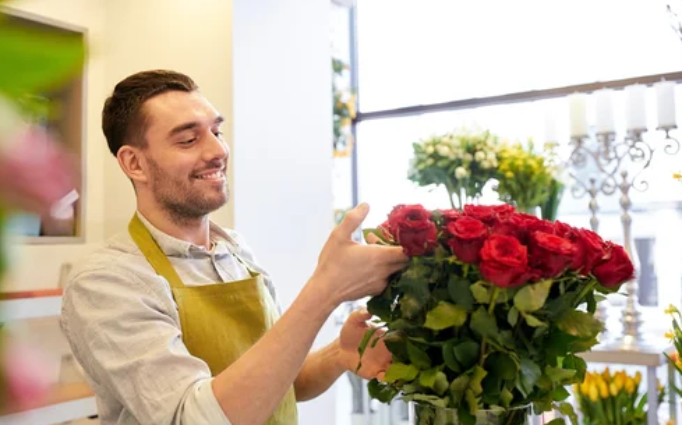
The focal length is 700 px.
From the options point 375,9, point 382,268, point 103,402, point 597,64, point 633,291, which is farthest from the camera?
point 375,9

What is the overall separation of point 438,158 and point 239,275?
5.89ft

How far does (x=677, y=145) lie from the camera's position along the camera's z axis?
3.63 metres

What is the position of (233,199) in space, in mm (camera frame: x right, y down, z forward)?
(-386, -45, 2503)

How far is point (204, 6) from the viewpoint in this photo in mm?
2624

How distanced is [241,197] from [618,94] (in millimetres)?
2330

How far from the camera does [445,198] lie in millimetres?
4066

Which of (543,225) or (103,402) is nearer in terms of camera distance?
(543,225)

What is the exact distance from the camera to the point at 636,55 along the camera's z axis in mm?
3774

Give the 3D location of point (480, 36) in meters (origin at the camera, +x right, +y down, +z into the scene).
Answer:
(0.83, -1.05, 4.22)

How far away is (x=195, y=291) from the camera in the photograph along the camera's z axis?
5.02 feet

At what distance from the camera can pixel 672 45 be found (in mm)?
3674

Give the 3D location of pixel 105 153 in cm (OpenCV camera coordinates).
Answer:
(-99, -25, 291)

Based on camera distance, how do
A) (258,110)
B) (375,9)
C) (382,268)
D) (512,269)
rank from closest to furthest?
(512,269) → (382,268) → (258,110) → (375,9)

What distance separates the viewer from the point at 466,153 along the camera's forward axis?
3289mm

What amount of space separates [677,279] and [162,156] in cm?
304

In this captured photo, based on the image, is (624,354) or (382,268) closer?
(382,268)

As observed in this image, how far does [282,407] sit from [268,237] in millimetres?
1185

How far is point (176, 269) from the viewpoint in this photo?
159 centimetres

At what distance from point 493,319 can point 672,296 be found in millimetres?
3160

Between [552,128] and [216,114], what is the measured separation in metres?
2.20

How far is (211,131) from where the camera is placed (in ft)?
5.47

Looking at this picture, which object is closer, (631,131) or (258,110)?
(258,110)
